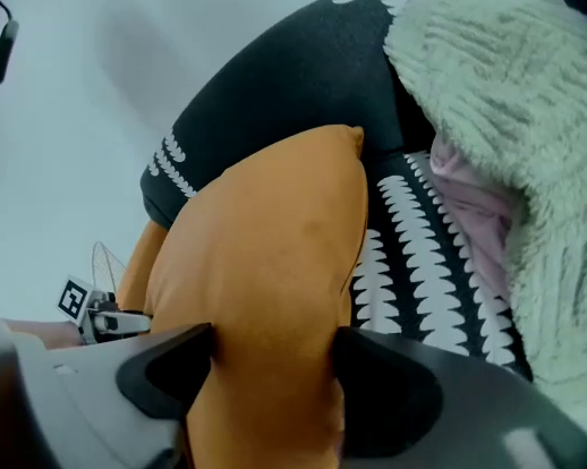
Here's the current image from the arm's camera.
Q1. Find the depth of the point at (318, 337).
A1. 3 in.

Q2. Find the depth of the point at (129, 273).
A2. 19 in.

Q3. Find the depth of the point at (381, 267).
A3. 9 in.

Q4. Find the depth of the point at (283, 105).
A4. 12 in.

